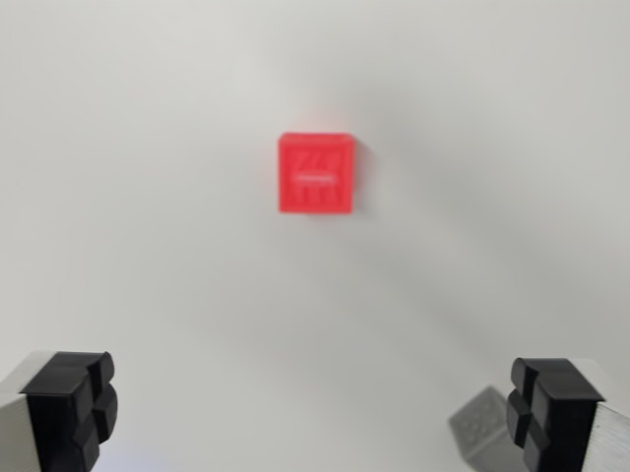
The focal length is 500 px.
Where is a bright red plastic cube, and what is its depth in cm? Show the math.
Location: (316, 161)
Edge pixels: (280, 173), (352, 173)
Span in the image = 352 − 280 = 72 px
Actual span ≈ 5.3 cm
Distance = focal length × actual span ÷ span in the image = 500 × 5.3 ÷ 72 = 36.8 cm
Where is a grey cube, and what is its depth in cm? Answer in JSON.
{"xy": [488, 449], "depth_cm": 42.1}
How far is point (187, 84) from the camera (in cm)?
39.5
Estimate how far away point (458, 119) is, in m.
0.402
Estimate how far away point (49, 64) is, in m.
0.391
